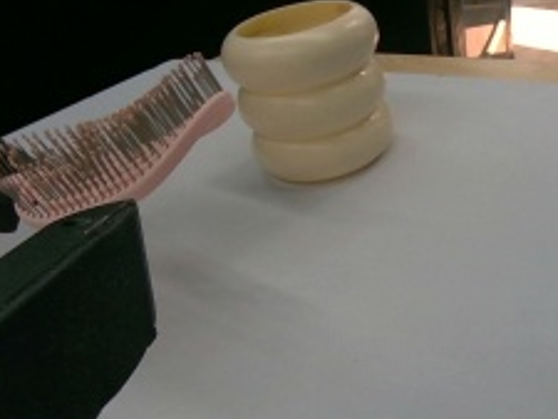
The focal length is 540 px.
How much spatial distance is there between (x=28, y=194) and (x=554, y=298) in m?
0.258

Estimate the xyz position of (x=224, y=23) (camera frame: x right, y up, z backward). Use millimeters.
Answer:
(-135, 489, -1479)

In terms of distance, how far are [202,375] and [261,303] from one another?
48 mm

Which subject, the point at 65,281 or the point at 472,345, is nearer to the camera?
the point at 65,281

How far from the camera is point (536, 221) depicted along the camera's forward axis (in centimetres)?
27.2

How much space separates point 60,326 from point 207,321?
0.702 ft

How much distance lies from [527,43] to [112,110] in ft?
8.087

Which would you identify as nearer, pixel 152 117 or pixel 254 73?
pixel 152 117

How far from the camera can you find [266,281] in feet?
0.971

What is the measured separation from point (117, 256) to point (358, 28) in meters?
0.283

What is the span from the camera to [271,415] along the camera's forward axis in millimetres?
221

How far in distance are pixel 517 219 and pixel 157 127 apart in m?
0.192

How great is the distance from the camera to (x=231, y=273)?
0.311 meters

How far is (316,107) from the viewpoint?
338mm

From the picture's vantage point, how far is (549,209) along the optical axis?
0.910ft

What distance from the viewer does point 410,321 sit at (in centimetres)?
24.0

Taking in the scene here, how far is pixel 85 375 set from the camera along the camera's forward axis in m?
0.078

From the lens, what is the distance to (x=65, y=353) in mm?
74

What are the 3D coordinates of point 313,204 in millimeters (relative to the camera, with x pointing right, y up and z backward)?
(23, 3, -350)

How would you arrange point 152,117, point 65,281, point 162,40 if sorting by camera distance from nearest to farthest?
point 65,281 → point 152,117 → point 162,40

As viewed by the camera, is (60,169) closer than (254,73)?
Yes

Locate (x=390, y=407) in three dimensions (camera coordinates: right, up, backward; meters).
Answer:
(0.044, -0.078, -0.205)

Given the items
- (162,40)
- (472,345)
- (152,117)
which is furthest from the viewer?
(162,40)
